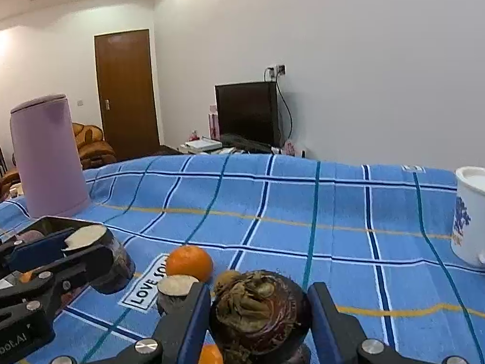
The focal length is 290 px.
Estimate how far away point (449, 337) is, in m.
0.181
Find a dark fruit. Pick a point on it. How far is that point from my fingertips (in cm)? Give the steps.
Where the fingertips would meet: at (258, 295), depth ≈ 12.9 cm
Dark fruit: at (259, 322), depth ≈ 10.3 cm
Ahead = object depth - fingertip depth = 10.3 - 12.9 = -2.6 cm
Right of the fingertips ≈ 0.0 cm
Down from the fingertips ≈ 0.3 cm
Total distance = √(ahead² + right² + down²) = √((-2.6)² + 0.0² + 0.3²) = 2.6 cm
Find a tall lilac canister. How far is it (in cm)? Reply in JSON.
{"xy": [48, 160], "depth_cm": 41.9}
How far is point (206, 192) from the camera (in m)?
0.468
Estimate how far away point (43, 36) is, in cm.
284.2
